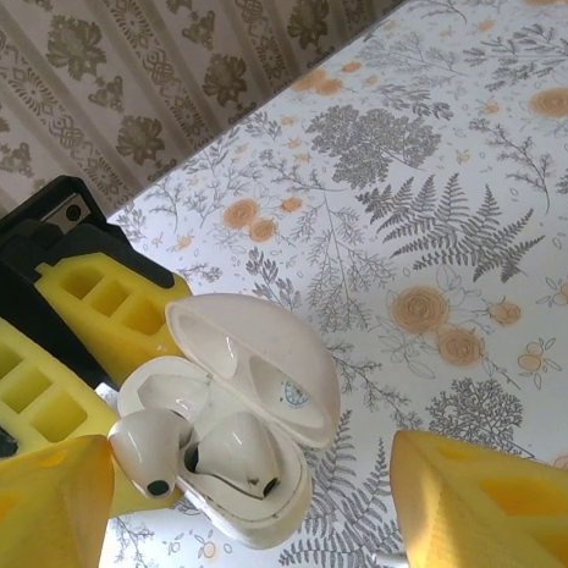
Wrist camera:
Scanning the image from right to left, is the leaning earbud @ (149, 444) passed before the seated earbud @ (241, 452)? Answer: no
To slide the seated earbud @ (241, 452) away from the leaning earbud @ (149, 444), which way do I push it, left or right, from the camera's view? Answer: right
